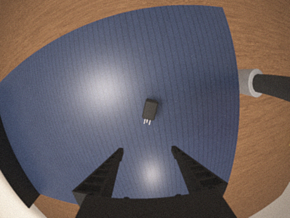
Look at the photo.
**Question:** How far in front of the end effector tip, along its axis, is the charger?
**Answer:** 120 mm

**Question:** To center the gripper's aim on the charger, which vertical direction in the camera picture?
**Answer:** Up

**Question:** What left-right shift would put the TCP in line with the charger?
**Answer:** 9 mm to the right

